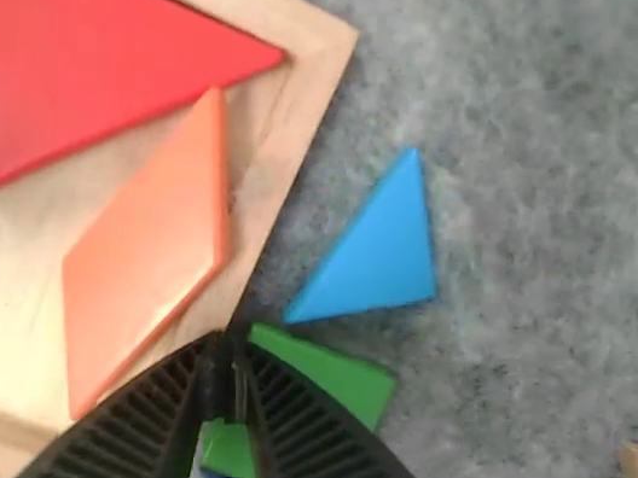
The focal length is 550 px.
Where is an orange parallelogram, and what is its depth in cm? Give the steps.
Position in the image: (149, 251)
Edge pixels: (100, 213), (195, 297)
Size in the image = √((195 - 100)² + (297 - 213)²) = 127 px
True size ≈ 3.0 cm
Depth = focal length · true size / size in the image = 550 · 3.0 / 127 = 13.0 cm
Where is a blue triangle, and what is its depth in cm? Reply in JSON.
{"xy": [380, 251], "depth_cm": 12.4}
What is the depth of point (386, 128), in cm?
12.7
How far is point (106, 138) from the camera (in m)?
0.117
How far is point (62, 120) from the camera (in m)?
0.113
